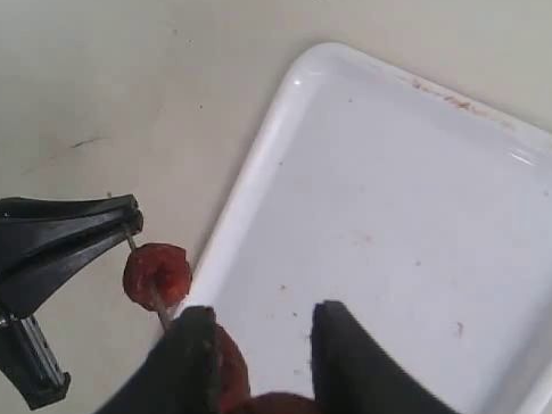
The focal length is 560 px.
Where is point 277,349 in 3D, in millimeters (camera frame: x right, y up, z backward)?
(0, -78, -311)

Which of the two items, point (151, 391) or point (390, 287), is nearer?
point (151, 391)

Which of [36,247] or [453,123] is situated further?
[453,123]

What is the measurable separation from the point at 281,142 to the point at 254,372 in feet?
0.431

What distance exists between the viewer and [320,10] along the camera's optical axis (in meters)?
0.317

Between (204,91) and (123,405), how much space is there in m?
0.322

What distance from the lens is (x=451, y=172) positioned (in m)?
0.252

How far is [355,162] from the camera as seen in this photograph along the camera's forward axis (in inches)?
11.33

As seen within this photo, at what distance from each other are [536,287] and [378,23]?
150 mm

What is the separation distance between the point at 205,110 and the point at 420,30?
0.526 feet

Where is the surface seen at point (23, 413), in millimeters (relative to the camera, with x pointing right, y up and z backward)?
(-229, -187, -512)

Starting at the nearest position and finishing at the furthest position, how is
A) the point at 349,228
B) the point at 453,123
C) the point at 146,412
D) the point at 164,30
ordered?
the point at 146,412, the point at 453,123, the point at 349,228, the point at 164,30

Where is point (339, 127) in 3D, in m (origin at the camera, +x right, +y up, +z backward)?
(0.034, 0.042, -0.297)

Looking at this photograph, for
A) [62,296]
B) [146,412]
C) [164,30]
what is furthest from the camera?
[62,296]

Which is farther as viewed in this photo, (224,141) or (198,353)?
(224,141)

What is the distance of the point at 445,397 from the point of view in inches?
9.65

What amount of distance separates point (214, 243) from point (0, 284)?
136 mm

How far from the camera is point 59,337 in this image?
48.3cm

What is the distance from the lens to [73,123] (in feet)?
1.677

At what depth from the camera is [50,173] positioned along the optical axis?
531 mm

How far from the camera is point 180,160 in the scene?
39.3cm

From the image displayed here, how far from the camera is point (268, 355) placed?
31.5 centimetres

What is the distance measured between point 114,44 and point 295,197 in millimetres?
258
